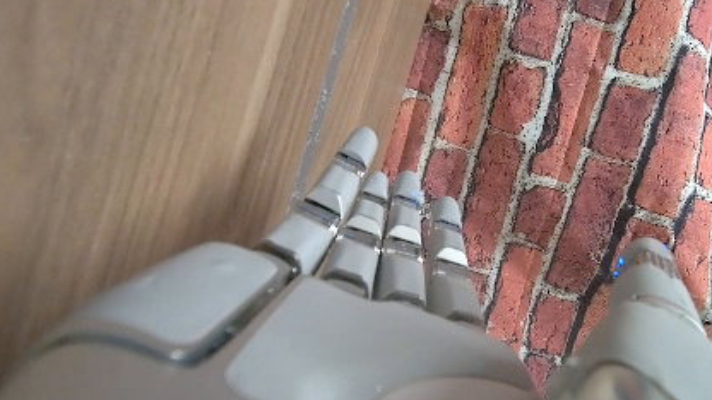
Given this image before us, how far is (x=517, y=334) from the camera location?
52.4cm

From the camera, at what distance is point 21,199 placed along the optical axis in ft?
0.382

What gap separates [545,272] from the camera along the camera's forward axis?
1.645ft

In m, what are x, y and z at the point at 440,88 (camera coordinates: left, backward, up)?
(-0.121, -0.524, 0.144)

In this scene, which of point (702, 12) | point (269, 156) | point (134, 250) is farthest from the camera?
point (702, 12)

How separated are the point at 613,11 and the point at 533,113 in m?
0.148

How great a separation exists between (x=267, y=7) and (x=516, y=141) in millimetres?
385

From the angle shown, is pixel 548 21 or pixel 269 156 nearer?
pixel 269 156

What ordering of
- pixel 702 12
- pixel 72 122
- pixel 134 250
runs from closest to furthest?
pixel 72 122
pixel 134 250
pixel 702 12

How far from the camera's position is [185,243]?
0.600 ft

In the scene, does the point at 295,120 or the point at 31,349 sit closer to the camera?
the point at 31,349

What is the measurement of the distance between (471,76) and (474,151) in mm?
94

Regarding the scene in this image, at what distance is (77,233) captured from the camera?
0.439 feet

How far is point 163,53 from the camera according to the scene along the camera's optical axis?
144 mm

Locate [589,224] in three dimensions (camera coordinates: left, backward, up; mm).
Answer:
(-308, -449, -30)

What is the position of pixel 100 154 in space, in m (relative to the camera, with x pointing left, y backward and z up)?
(0.073, -0.133, 0.012)

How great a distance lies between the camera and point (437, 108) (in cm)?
52.8

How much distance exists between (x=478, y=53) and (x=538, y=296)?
1.085 ft

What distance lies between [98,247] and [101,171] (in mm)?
24

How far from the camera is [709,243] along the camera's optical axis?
15.70 inches

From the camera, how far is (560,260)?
48.4 centimetres

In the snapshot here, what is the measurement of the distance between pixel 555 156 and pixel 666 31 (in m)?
0.186

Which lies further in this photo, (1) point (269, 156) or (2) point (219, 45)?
(1) point (269, 156)
